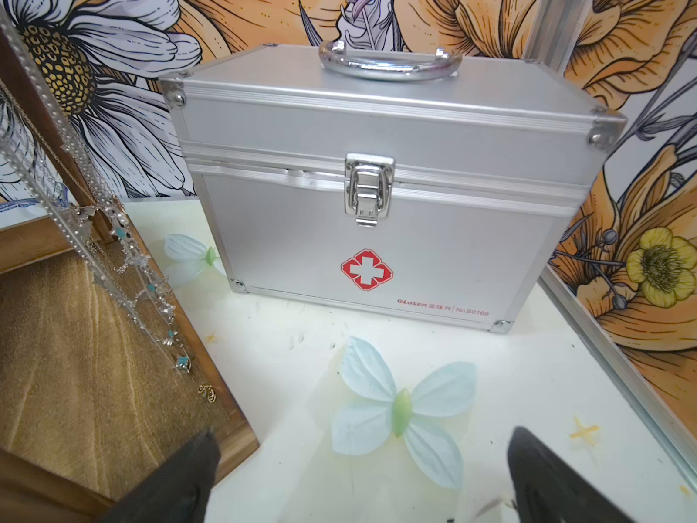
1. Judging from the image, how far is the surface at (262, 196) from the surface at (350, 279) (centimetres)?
9.0 cm
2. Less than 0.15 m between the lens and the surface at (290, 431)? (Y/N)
N
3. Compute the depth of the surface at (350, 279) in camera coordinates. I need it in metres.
0.241 m
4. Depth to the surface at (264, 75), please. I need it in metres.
0.189 m
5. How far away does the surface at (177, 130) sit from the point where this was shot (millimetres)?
193 mm
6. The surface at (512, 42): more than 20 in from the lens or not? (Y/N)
N
